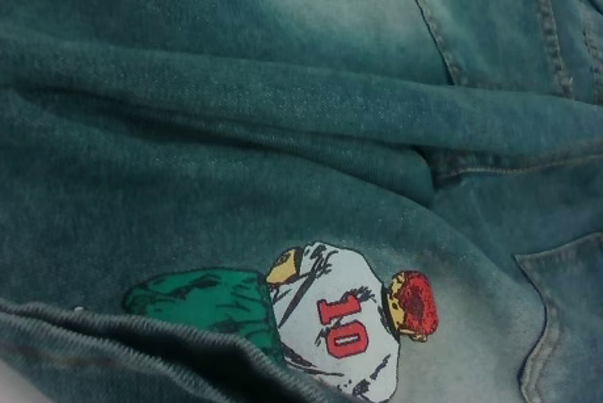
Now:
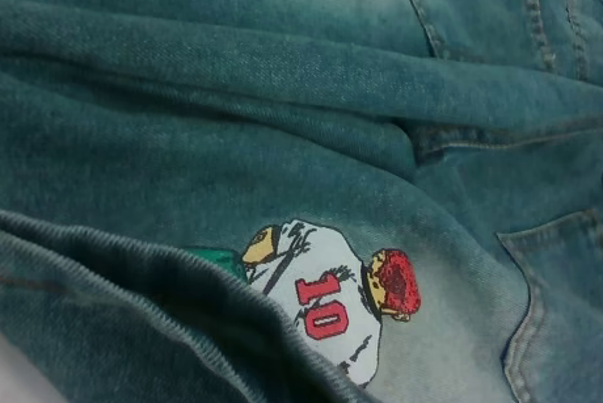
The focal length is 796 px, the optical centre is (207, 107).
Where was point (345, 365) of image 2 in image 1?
[365, 383]
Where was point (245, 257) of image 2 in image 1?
[269, 278]
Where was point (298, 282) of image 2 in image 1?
[319, 303]
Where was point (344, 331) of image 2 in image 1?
[364, 350]
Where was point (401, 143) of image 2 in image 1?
[420, 169]
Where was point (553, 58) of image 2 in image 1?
[570, 81]
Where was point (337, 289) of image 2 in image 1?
[357, 309]
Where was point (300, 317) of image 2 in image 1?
[322, 336]
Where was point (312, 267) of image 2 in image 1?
[333, 287]
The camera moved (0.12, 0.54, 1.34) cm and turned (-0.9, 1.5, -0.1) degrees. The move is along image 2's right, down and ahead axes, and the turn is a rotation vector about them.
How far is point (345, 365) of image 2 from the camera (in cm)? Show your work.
Match in image 1: (365, 383)
Lens distortion: small
Corrected for the turn = (365, 383) rotated by (0.9, -1.5, 0.1) degrees = (342, 368)
Parallax in x = 342 - 345 = -3 px, too small to triangulate
Depth ~ 25.2 cm
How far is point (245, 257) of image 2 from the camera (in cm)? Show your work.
Match in image 1: (269, 278)
Lens distortion: small
Corrected for the turn = (269, 278) rotated by (0.9, -1.5, 0.1) degrees = (248, 265)
Parallax in y = 265 - 257 = 8 px, too small to triangulate
Depth ~ 24.0 cm
